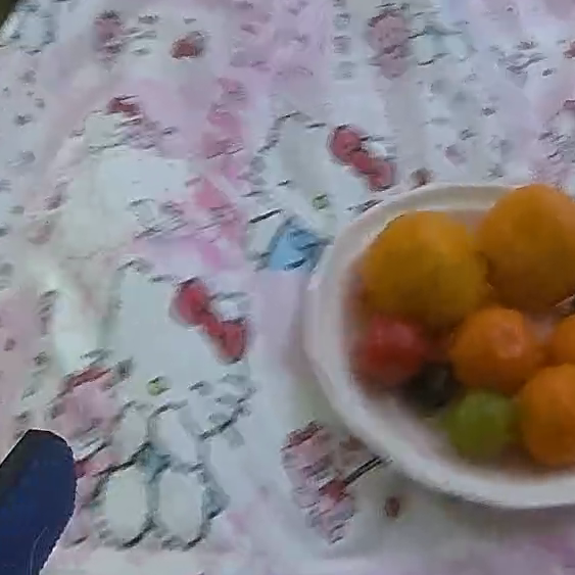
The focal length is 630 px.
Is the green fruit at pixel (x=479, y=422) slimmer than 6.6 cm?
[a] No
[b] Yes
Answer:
[b] Yes
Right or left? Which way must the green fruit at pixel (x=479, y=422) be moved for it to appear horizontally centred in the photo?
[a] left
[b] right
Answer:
[a] left
